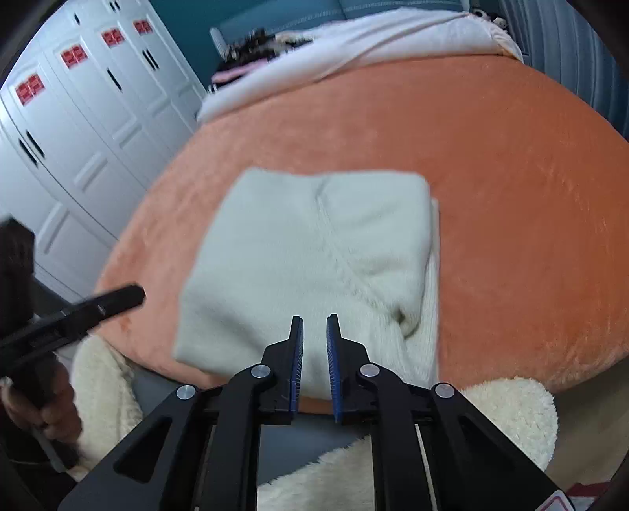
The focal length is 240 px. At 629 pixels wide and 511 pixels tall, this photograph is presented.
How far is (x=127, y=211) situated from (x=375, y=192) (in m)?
1.55

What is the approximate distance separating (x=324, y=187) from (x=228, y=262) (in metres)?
0.13

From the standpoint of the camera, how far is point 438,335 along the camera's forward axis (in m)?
0.18

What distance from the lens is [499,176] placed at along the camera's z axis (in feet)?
0.81

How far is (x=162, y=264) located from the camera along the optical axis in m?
0.40

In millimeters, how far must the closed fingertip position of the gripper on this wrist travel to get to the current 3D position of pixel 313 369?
44

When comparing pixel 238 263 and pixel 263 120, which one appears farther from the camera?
pixel 263 120

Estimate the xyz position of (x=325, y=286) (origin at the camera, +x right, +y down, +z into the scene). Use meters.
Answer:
(0.008, 0.017, 0.186)

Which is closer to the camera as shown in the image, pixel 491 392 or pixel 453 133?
pixel 491 392

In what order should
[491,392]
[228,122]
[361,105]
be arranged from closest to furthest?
[491,392] < [361,105] < [228,122]

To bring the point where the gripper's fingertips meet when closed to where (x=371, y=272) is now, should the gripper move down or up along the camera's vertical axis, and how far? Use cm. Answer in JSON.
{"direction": "up", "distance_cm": 3.0}

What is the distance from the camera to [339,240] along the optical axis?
0.20 m

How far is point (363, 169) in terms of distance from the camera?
1.115ft

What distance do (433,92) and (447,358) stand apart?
615 millimetres

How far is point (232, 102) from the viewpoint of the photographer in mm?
874

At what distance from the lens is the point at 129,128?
1.07 meters

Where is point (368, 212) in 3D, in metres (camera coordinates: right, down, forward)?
(0.047, -0.045, 0.207)

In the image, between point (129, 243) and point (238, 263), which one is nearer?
point (238, 263)

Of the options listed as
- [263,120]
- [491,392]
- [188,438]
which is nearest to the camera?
[188,438]

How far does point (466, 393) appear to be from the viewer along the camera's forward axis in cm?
14.7

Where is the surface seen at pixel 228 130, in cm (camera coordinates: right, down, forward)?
(-30.7, -47.6, 73.3)

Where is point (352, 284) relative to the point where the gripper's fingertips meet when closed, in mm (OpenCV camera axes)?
(27, -21, 51)

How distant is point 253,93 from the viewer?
83.6 centimetres

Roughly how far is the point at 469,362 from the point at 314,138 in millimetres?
468

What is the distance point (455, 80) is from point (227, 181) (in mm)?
708

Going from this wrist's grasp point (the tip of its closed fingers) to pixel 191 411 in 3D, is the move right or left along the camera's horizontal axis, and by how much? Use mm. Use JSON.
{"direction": "left", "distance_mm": 38}
